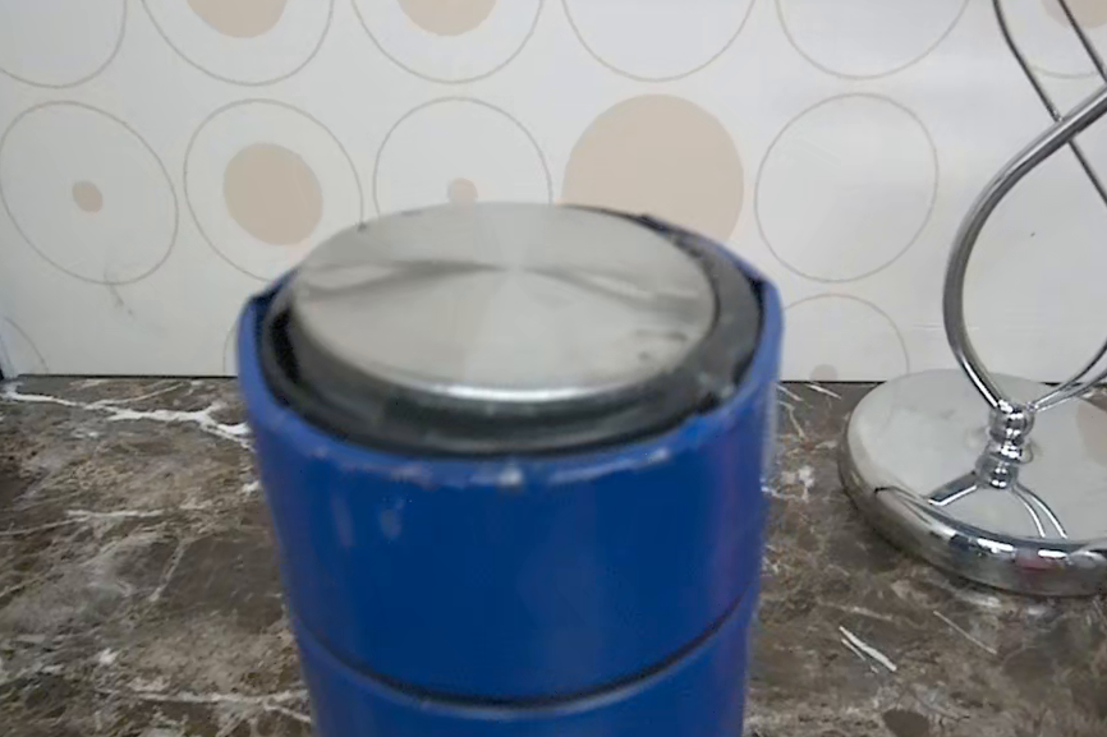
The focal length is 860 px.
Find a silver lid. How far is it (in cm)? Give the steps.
Location: (514, 304)
Endpoints: (287, 295), (715, 318)
Size in pixels = sqrt((715 - 287)^2 + (318 - 295)^2) = 429 px
Physical size ≈ 4.7 cm
Distance = focal length * physical size / size in pixels = 860 * 4.7 / 429 = 9.4 cm
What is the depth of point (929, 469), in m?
0.40
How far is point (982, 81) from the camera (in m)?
0.46
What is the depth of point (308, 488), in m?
0.08
